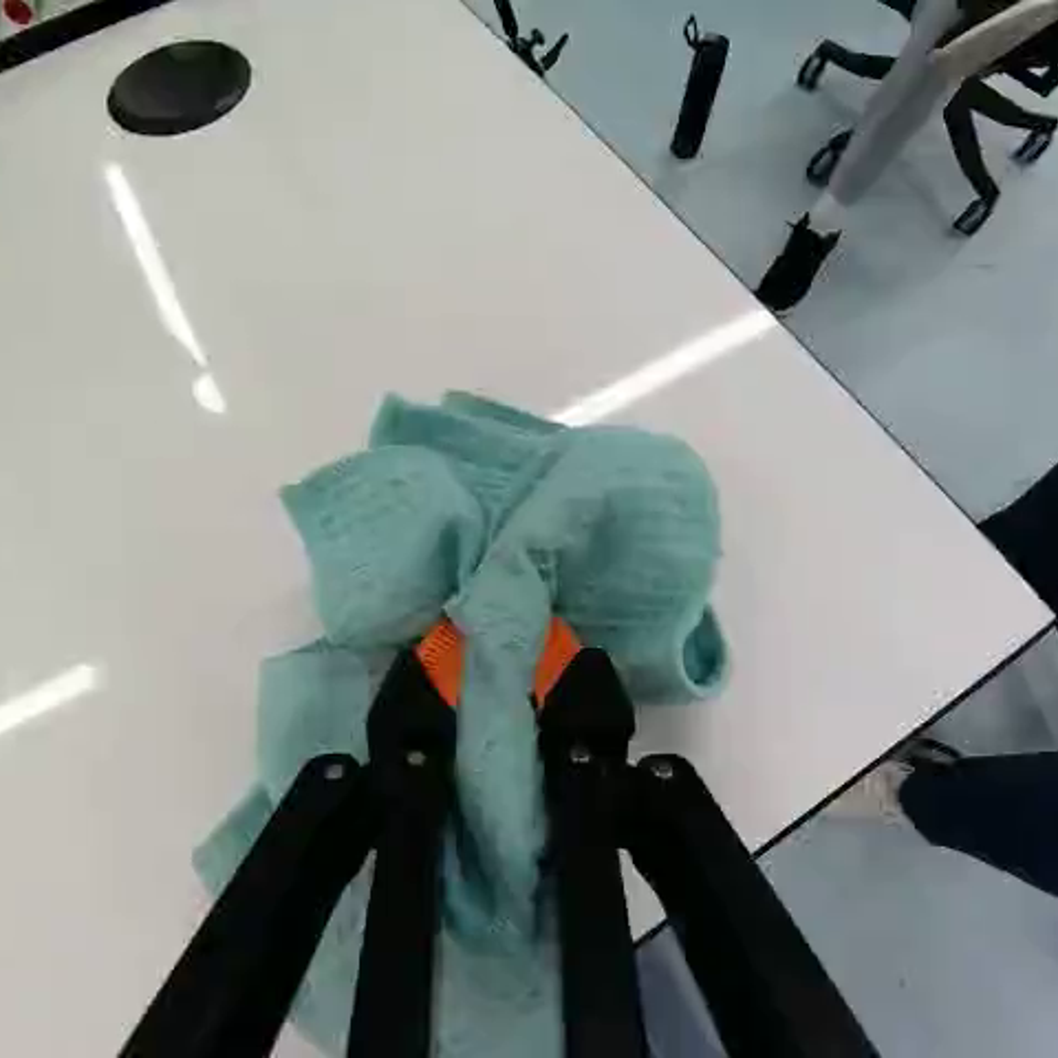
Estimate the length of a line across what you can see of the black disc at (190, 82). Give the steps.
Physical size ≈ 8.9 cm
Opposite edges: (115, 120), (243, 56)
Size in pixels = √((243 − 115)² + (120 − 56)²) = 143 px
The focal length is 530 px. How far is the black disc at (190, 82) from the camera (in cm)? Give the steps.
Depth = focal length × physical size / size in pixels = 530 × 8.9 / 143 = 33.0 cm
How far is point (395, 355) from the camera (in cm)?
25.3
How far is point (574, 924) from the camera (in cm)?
9.2
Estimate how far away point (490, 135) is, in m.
0.301
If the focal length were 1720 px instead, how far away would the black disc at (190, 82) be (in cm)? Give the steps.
Depth = focal length × physical size / size in pixels = 1720 × 8.9 / 143 = 107.0 cm
